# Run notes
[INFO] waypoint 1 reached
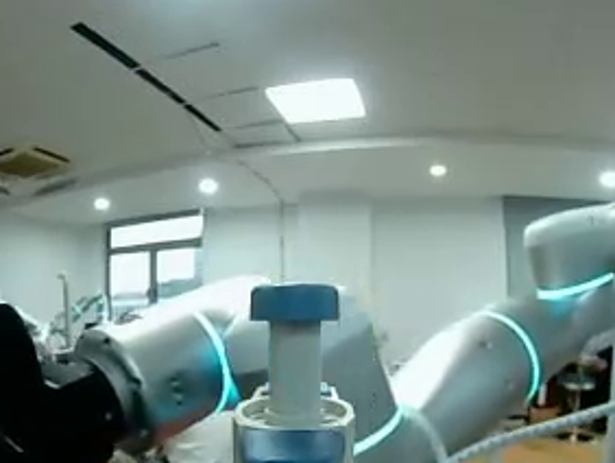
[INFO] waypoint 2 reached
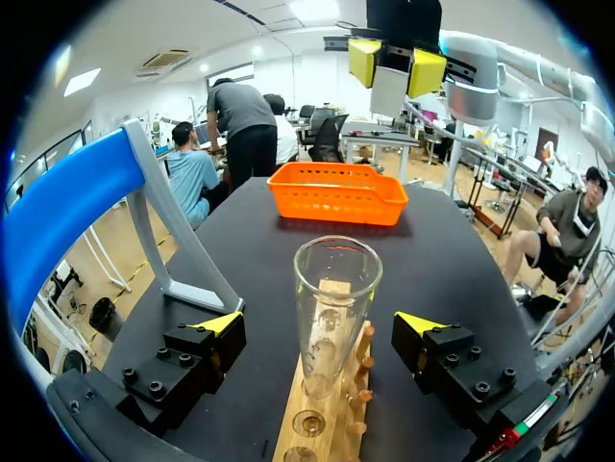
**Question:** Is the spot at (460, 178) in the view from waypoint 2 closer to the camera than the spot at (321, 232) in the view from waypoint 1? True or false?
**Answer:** true

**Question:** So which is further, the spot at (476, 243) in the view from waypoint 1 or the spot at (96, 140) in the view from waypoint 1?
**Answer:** spot at (476, 243) in the view from waypoint 1

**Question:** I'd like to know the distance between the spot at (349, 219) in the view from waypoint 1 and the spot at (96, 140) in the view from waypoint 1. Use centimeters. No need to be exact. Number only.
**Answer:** 296

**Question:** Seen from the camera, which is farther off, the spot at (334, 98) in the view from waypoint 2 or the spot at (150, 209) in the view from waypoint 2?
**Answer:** spot at (334, 98) in the view from waypoint 2

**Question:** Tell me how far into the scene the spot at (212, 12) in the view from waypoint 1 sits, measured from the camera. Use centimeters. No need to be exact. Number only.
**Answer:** 217

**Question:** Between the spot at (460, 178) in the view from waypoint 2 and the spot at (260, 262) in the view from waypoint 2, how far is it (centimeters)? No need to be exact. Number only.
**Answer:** 403

